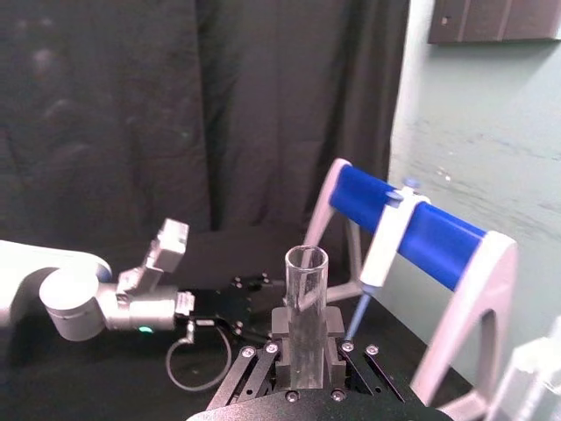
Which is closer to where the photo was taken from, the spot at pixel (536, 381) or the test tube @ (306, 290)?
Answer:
the test tube @ (306, 290)
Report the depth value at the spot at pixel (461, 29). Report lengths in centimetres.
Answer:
70.0 cm
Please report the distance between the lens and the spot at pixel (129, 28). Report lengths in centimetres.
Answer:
64.2 cm
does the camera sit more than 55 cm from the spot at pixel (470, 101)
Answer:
yes
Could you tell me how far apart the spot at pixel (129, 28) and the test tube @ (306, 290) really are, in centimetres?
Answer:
69.6 cm
